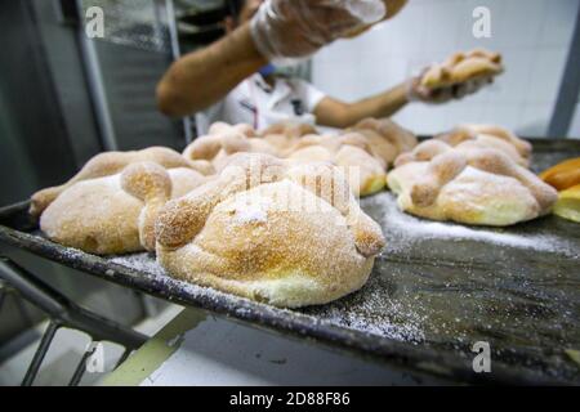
* **the yellow bread near <463, 68> camera range:** 0.542 m
* **farther target (the white latex glove near <444, 92>, the baked bread crust near <270, 233>):** the white latex glove
* **depth order the surface at <192, 267> vs the surface at <188, 13> - farther:** the surface at <188, 13>
* **the surface at <507, 334> camera depth:** 0.248 m
* **the surface at <221, 227> depth value:** 0.266 m
* **range the white latex glove near <444, 92> to the yellow bread near <463, 68>:** 0.132 m
* **the surface at <507, 334> ↔ the baked bread crust near <270, 233> distance:** 0.162 m
